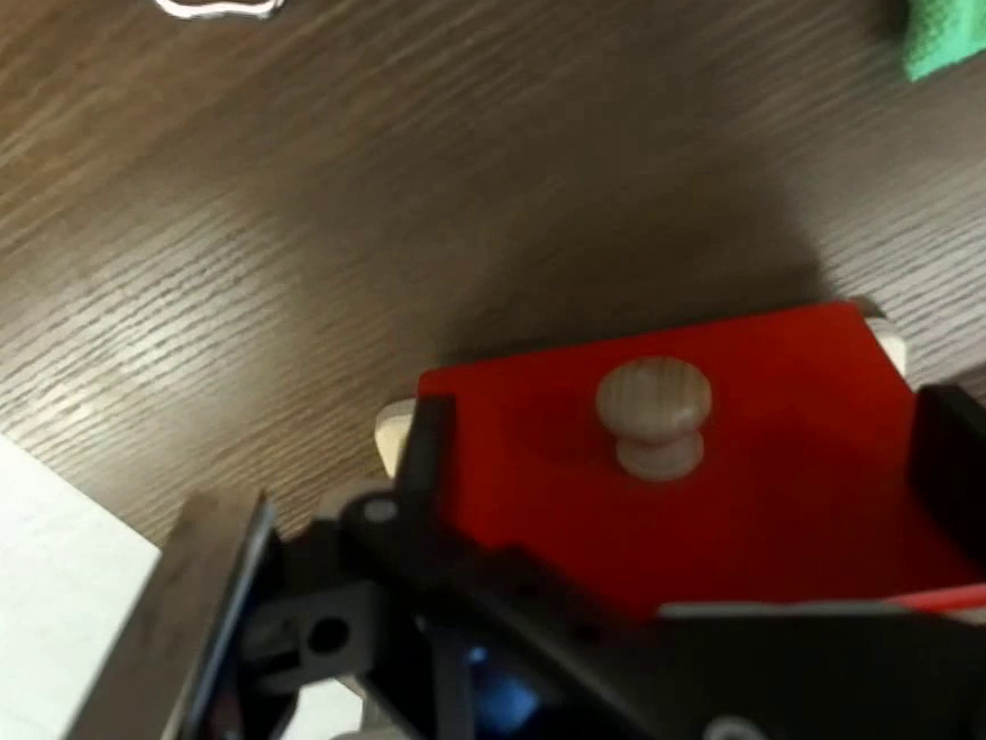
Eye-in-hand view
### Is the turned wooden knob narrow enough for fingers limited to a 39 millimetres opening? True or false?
True

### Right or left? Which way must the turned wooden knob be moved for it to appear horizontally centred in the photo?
Left

